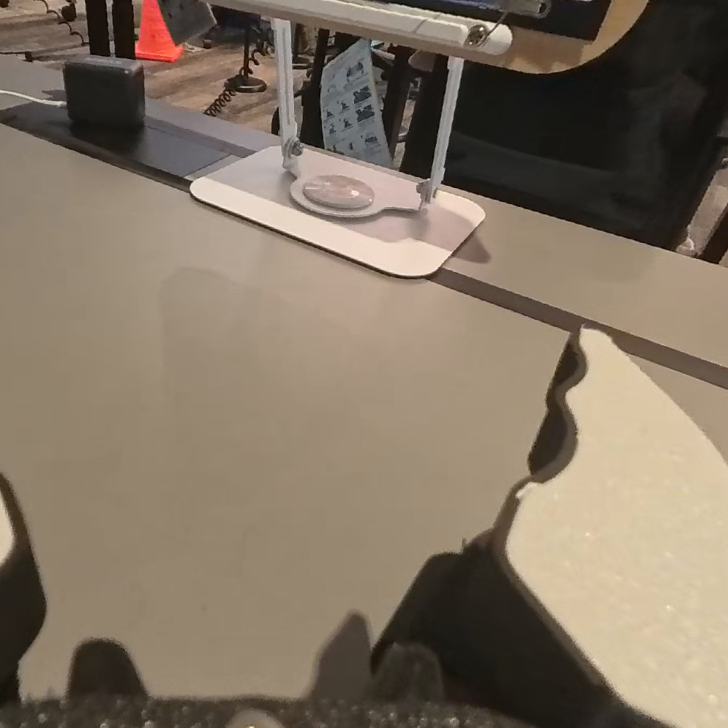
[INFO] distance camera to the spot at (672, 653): 2.7 in.
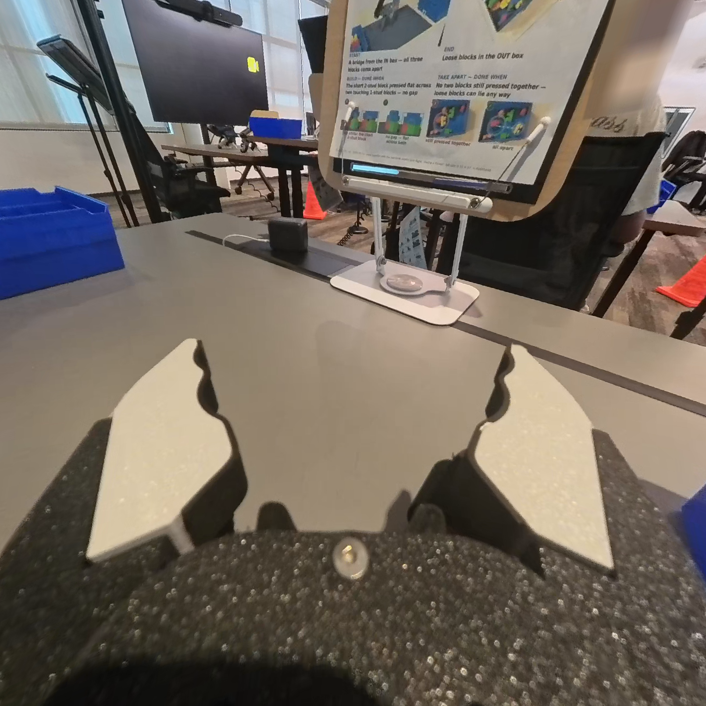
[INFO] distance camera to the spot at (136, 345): 14.0 in.
